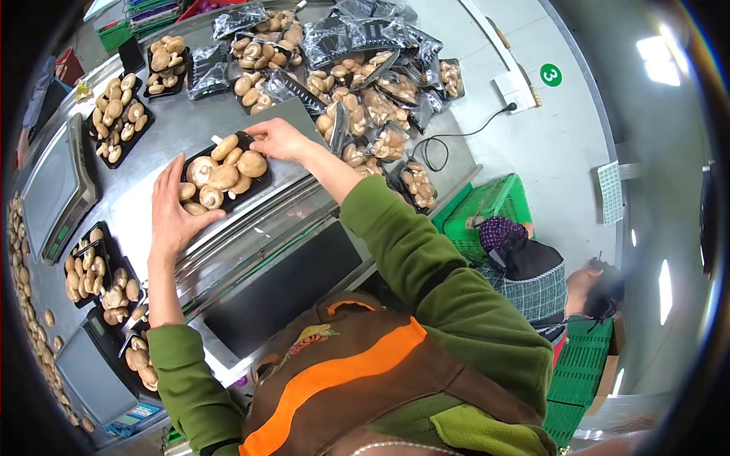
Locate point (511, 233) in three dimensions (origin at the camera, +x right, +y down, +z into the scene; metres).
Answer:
(0.439, 0.038, 0.593)

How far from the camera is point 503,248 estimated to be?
60.9 cm

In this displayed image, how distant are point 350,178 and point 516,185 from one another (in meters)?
0.949

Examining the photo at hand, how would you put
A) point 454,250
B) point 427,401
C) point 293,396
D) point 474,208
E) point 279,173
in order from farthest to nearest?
point 474,208 → point 279,173 → point 454,250 → point 293,396 → point 427,401

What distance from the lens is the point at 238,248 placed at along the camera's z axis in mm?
385

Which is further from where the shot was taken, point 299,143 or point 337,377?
point 299,143

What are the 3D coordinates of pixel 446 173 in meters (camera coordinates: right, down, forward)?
(0.355, -0.203, 0.942)

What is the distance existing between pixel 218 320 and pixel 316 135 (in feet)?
1.502

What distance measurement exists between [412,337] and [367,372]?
0.195 ft

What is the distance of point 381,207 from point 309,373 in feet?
0.794

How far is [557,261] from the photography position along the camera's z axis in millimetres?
460

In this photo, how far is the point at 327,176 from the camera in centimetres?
36.8

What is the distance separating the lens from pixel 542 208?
0.955m

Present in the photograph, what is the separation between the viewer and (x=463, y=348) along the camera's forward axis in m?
0.174

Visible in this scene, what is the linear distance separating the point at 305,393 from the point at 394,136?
0.660 metres

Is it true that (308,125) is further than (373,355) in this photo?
Yes

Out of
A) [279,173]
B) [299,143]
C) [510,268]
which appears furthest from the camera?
[510,268]

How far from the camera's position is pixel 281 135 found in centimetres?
36.1

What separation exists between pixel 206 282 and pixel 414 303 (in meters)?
0.355

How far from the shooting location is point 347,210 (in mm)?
367

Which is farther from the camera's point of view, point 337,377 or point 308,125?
point 308,125

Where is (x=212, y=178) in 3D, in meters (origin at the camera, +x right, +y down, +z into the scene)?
(-0.243, -0.068, 0.313)

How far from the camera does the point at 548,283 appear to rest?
0.451m
